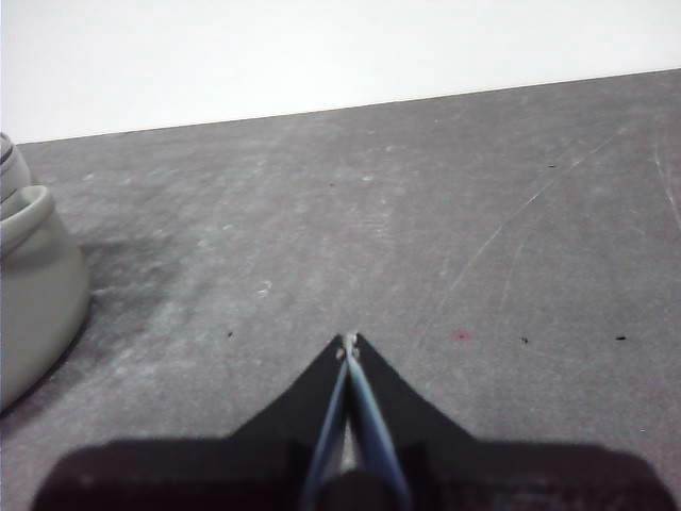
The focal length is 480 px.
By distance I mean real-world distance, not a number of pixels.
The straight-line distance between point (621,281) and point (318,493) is 295 millimeters.
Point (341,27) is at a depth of 705 millimeters.
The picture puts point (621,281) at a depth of 315 millimeters.
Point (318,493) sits 86 millimeters from the camera.
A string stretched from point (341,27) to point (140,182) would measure 361 millimeters.
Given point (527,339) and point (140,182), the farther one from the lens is point (140,182).
